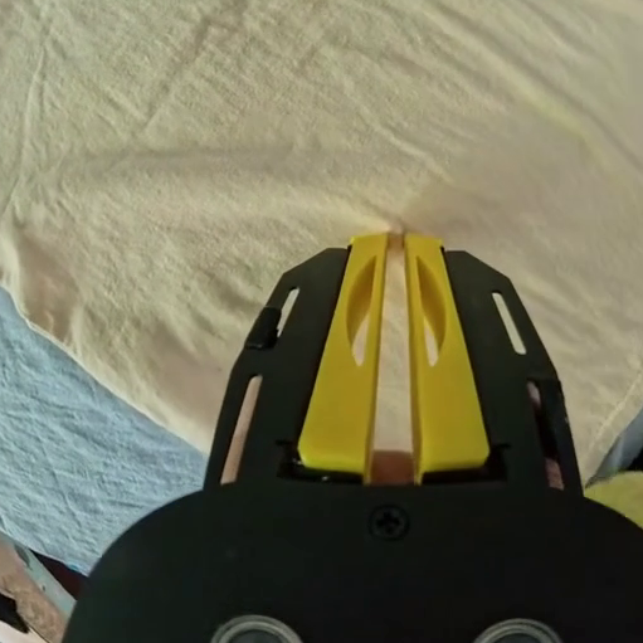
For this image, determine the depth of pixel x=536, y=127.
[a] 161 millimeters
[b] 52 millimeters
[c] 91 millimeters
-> a
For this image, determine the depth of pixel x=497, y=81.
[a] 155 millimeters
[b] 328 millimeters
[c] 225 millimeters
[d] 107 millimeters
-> a
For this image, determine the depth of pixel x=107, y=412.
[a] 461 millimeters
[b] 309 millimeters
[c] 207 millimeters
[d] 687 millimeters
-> c
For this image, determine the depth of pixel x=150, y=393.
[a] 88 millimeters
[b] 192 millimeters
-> b
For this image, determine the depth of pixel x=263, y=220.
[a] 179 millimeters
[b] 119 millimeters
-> a
